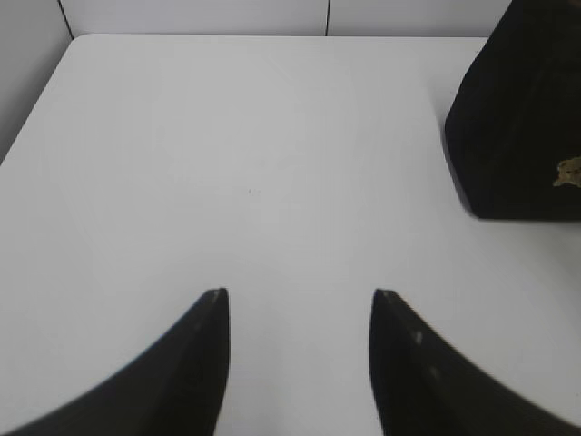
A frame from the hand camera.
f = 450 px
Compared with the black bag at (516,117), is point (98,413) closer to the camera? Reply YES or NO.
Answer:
YES
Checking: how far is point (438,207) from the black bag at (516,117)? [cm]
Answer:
10.2 cm
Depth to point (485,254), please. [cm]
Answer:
38.7 cm
